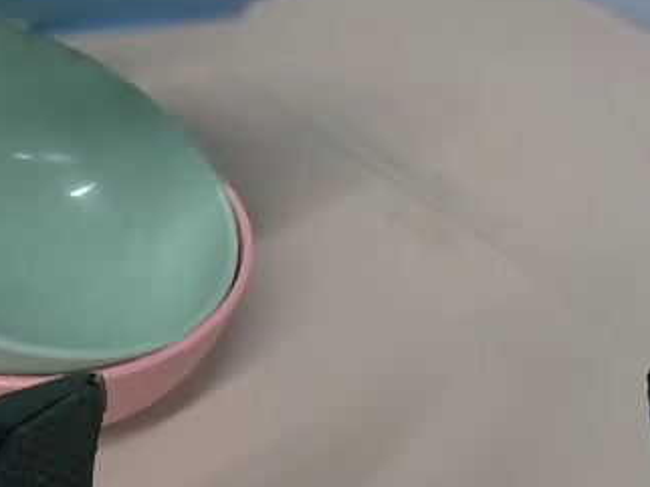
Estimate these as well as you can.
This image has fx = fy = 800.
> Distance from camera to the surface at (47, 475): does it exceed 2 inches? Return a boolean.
true
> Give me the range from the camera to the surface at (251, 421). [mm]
262 millimetres
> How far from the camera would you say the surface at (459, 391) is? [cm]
29.8 centimetres
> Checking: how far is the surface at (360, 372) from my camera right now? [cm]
29.1 centimetres
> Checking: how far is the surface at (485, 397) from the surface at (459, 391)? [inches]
0.4 inches
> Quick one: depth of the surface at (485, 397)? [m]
0.299 metres
